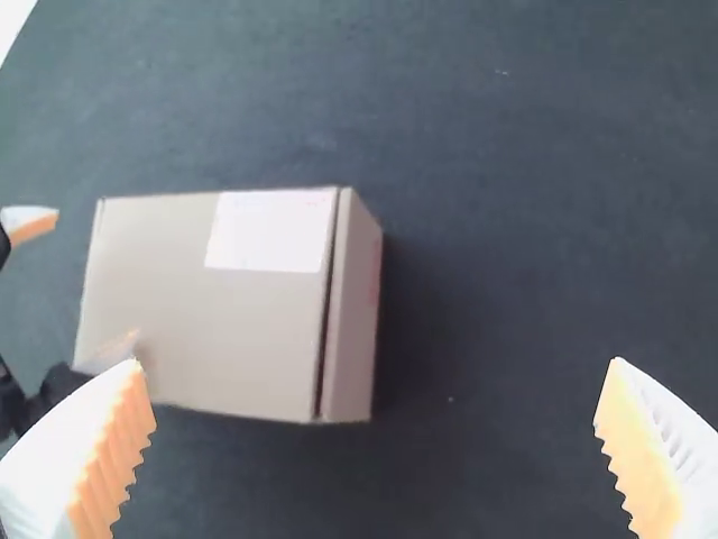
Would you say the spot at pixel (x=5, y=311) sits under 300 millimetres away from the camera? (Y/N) N
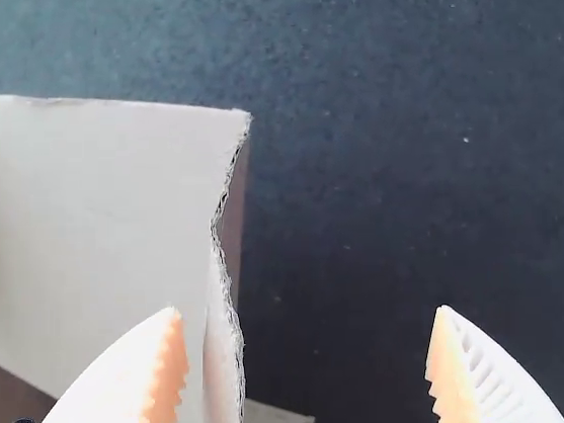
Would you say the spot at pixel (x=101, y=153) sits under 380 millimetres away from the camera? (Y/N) Y
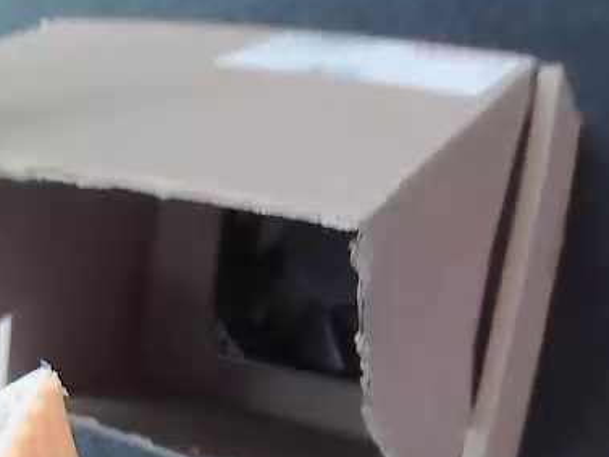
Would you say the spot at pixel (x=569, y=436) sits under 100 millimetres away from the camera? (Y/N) N
